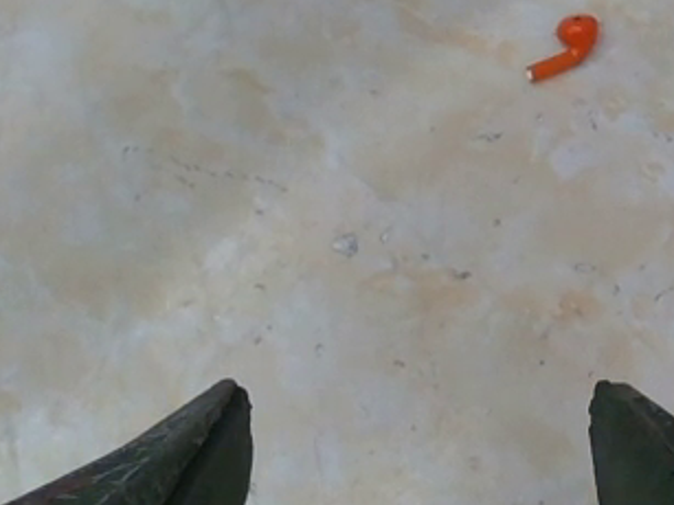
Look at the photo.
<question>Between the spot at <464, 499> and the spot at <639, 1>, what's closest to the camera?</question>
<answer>The spot at <464, 499></answer>
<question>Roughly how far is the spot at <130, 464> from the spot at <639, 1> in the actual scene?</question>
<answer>283 mm</answer>
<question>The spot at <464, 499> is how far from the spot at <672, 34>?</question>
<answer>187 mm</answer>
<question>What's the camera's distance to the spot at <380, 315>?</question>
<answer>302 mm</answer>
